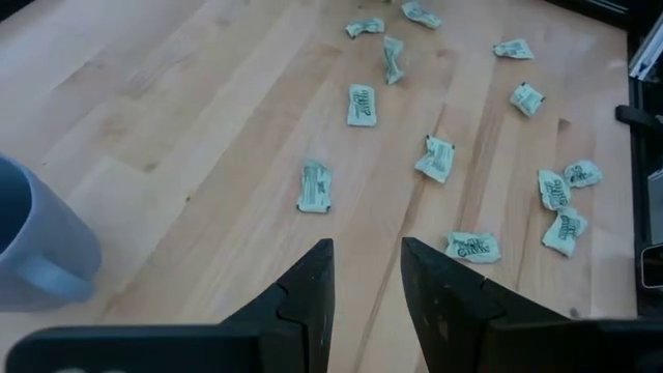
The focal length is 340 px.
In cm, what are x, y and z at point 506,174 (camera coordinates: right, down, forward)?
(18.6, -1.7, 36.0)

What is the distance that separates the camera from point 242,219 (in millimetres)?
298

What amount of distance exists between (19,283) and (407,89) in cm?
38.2

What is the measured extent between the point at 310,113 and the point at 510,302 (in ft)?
1.06

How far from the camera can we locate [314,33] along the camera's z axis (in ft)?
1.40

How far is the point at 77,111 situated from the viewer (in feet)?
1.07

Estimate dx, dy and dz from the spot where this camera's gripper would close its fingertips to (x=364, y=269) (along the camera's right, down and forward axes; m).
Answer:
(0.016, 0.050, 0.182)

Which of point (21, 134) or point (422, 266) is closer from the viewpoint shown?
point (422, 266)

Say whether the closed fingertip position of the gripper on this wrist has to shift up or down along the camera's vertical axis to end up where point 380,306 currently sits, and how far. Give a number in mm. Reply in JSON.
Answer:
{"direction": "down", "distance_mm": 78}

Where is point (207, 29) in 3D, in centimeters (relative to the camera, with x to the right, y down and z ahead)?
(-15.4, -19.5, 40.6)

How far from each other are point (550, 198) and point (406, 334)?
0.704 ft

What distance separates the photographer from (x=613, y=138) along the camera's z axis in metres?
0.41

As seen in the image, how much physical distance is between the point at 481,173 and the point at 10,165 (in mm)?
385

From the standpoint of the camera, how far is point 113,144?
0.32 metres

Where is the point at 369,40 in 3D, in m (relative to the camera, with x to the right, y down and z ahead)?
(0.046, -0.193, 0.434)

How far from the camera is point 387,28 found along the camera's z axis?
17.71 inches

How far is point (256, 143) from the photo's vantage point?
33.8 cm

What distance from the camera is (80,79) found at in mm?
346

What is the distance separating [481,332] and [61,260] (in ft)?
0.84

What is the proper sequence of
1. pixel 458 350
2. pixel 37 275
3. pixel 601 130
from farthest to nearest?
pixel 601 130 > pixel 37 275 > pixel 458 350

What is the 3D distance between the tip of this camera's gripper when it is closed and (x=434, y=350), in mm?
38

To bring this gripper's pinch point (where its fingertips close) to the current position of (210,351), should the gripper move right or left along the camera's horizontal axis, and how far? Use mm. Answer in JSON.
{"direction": "left", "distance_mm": 23}

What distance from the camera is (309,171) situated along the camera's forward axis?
0.33 meters

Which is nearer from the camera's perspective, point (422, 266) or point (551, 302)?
point (422, 266)

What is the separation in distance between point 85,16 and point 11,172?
0.920 feet

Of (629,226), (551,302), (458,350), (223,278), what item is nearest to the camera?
(458,350)

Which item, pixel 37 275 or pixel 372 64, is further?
pixel 372 64
